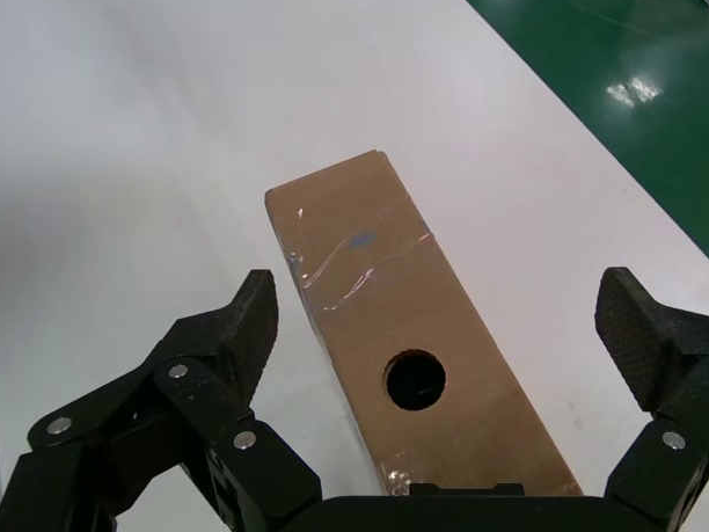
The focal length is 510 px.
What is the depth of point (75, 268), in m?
0.46
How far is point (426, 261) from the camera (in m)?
0.18
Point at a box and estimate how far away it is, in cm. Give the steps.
Position in the image: (399, 323)
Edge pixels: (344, 390), (477, 312)
Apparent size = sqrt((477 - 344)^2 + (390 - 312)^2) = 154 px
Physical size ≈ 5.0 cm
Distance = focal length * physical size / apparent size = 510 * 5.0 / 154 = 16.6 cm
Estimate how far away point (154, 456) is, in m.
0.10
